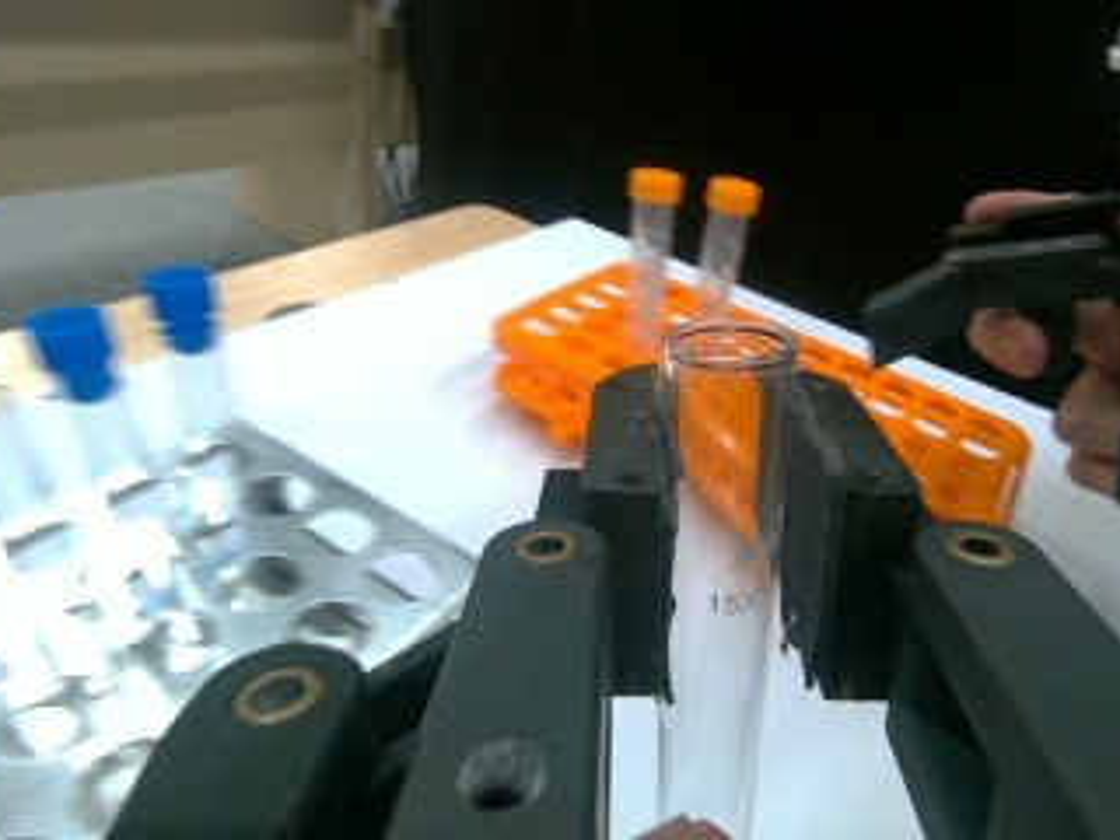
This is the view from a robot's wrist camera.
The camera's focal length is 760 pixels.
In a photo editor, should I drag the blue screw cap at (180, 285) right or left to bring it horizontally closer to the orange-capped tube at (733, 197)?
Answer: right
To get the orange-capped tube sliding toward the blue screw cap at (180, 285), which side of it do I hit, right or left, camera view?
Answer: right
First claim: the blue screw cap at (180, 285) is not nearer the camera than the orange-capped tube. Second claim: the orange-capped tube is not nearer the camera than the blue screw cap at (180, 285). Which is accurate, the second claim or the first claim?
Answer: the second claim
